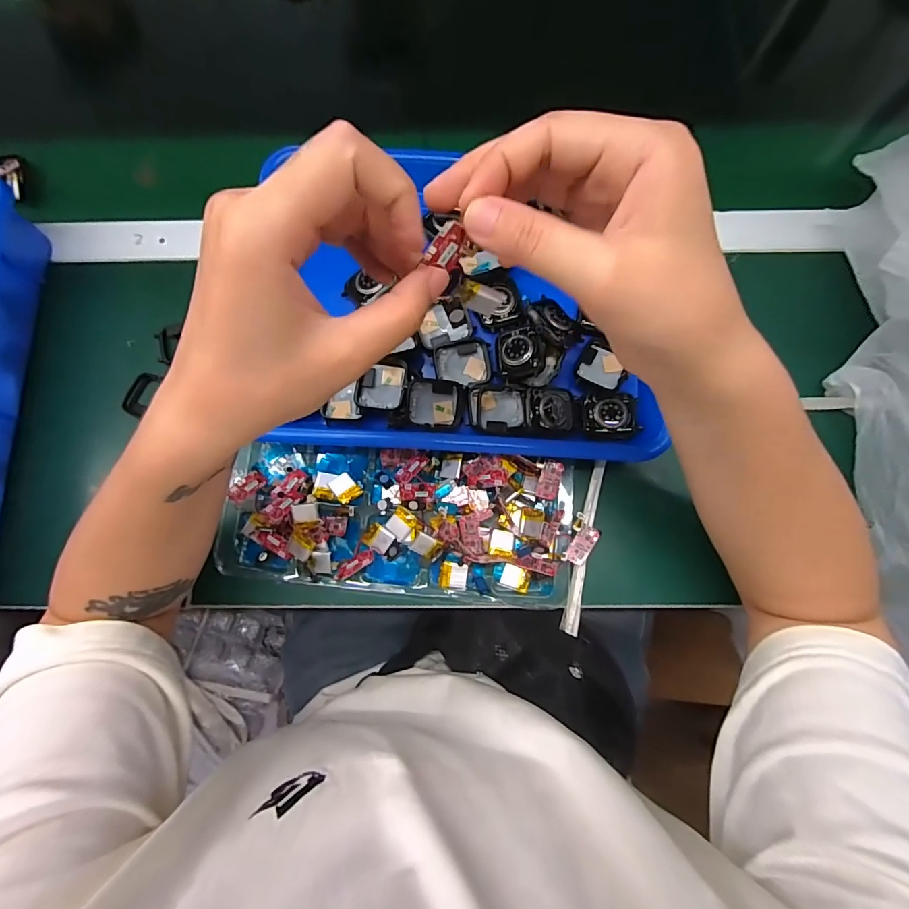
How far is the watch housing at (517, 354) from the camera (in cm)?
33.3
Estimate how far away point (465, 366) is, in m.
0.337
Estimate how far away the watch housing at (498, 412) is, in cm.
32.8
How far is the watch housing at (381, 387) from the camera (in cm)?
33.0
